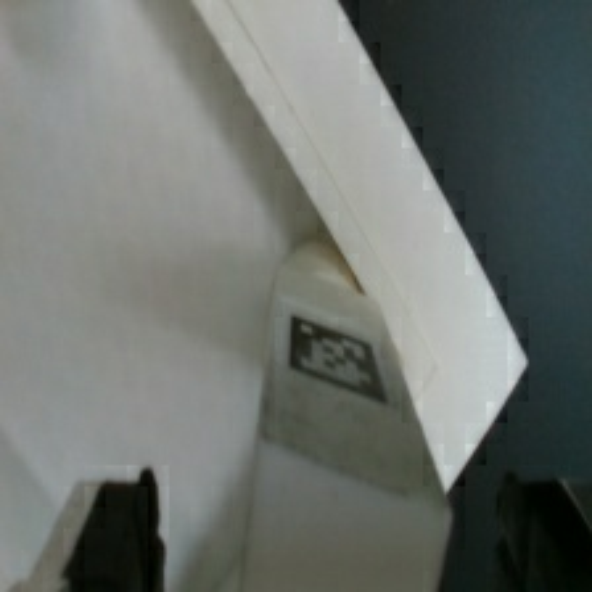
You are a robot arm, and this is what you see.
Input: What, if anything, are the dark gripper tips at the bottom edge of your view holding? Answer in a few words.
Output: Nothing that can be seen.
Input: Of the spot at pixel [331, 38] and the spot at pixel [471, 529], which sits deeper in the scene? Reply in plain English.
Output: The spot at pixel [471, 529].
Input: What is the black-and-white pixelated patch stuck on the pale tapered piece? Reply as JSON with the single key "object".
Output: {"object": "fiducial marker"}
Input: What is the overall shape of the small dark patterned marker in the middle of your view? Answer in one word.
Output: Rectangle
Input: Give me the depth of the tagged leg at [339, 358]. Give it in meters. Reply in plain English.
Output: The camera is 0.092 meters from the tagged leg at [339, 358].
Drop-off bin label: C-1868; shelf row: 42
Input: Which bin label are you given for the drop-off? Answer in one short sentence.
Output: The drop-off bin label is C-1868.
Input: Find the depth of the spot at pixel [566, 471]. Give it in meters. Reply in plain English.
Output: It's about 0.164 meters away.
